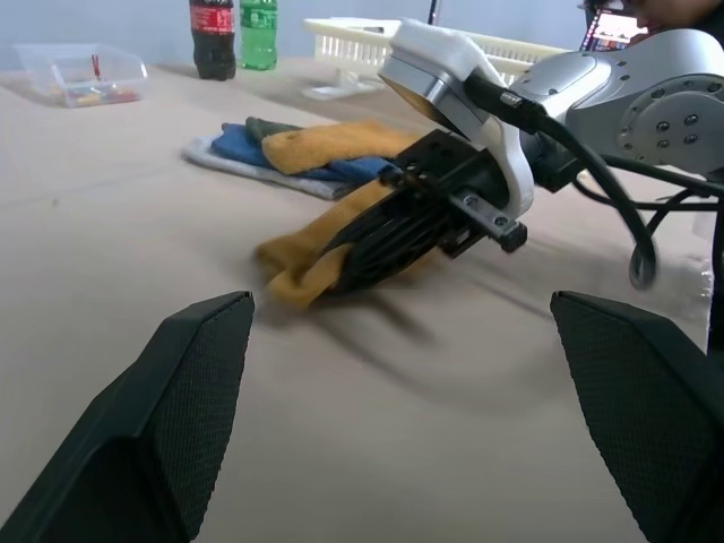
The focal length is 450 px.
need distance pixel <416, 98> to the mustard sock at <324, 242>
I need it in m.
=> 0.092
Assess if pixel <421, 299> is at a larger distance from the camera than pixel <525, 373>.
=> yep
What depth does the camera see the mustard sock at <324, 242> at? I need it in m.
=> 0.257
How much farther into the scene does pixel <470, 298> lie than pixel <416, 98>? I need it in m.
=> 0.034
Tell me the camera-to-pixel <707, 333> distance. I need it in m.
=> 0.261
